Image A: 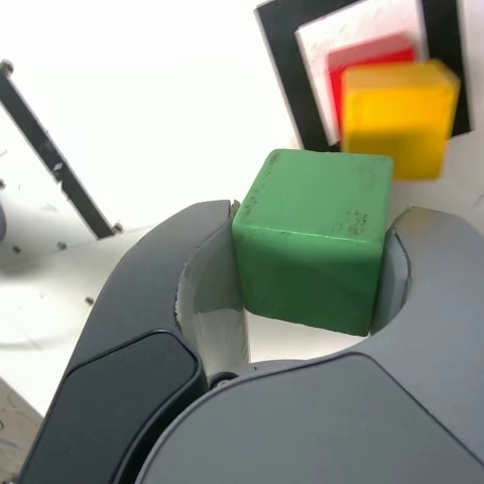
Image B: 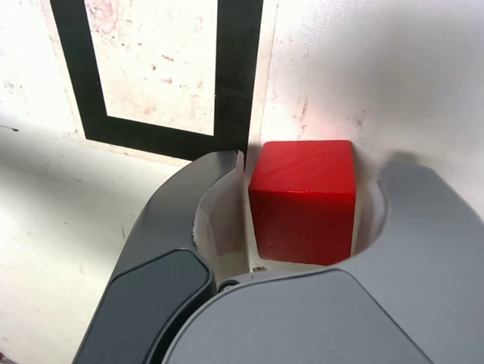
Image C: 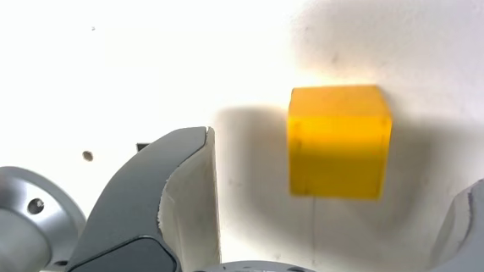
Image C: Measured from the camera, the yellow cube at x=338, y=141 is 139 mm away.
